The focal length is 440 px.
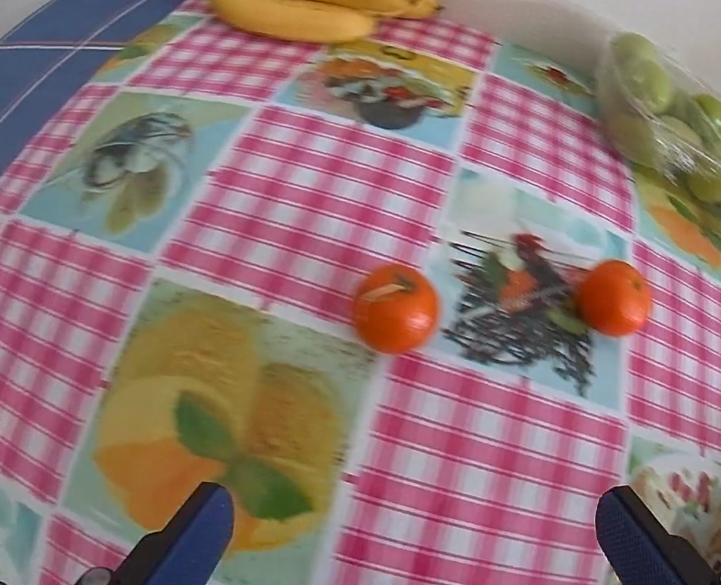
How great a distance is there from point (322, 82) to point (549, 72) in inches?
8.09

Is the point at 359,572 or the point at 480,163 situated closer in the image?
the point at 359,572

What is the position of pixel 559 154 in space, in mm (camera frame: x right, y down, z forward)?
(132, -100, 269)

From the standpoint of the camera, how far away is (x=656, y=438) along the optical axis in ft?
0.594

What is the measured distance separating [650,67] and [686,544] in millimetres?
321

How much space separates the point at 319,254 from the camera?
21.2cm

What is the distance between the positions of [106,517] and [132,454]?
0.101 feet

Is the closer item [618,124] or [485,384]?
[485,384]

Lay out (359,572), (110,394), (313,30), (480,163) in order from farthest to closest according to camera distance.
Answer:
(313,30), (480,163), (110,394), (359,572)

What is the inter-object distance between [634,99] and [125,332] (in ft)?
1.102

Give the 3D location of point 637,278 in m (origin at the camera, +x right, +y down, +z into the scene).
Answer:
(0.137, -0.011, 0.187)

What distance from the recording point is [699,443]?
18.2 cm

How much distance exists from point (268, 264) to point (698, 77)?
420 millimetres

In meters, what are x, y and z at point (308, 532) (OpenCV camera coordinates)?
(-0.023, 0.093, 0.152)

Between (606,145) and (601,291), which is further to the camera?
(606,145)

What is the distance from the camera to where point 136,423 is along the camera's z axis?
16.5cm

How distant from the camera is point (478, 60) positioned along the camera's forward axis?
12.60 inches

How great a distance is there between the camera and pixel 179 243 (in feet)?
0.680

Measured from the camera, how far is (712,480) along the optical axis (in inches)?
6.74

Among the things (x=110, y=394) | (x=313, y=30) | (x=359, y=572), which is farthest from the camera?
(x=313, y=30)

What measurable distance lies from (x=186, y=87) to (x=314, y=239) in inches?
6.46

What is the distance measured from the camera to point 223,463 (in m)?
0.162

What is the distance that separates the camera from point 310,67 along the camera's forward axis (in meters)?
0.286
